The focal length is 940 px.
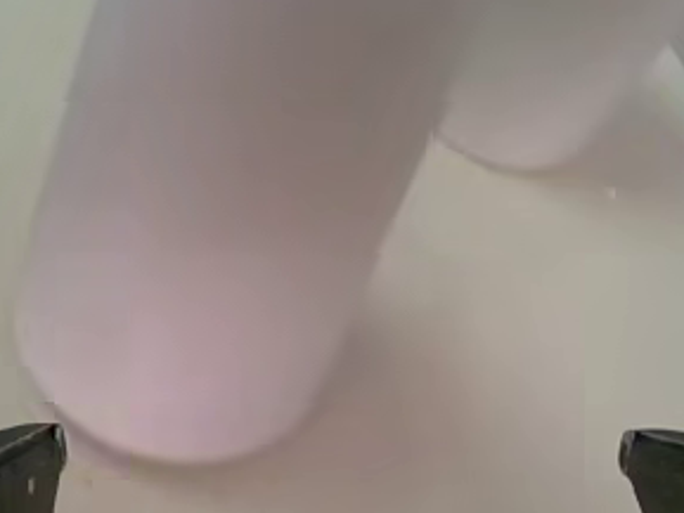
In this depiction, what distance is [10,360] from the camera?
0.744ft

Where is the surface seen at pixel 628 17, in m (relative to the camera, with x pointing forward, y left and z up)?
(0.288, -0.083, 0.069)

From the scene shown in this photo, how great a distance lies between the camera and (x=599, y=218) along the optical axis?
358 millimetres

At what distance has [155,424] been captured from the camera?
0.669 ft

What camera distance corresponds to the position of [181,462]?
215 mm

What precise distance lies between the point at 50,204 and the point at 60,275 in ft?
0.049

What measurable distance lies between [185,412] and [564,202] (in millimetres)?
200

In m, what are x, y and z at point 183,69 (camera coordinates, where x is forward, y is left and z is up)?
(0.152, 0.025, 0.030)

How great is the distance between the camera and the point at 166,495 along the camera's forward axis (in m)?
0.216

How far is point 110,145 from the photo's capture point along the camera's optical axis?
0.551ft

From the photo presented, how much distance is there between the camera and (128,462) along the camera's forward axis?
0.215 metres

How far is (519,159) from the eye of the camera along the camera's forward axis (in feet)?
1.107

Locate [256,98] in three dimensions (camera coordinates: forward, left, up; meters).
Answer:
(0.152, 0.014, 0.025)

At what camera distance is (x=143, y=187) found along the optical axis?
0.168 metres
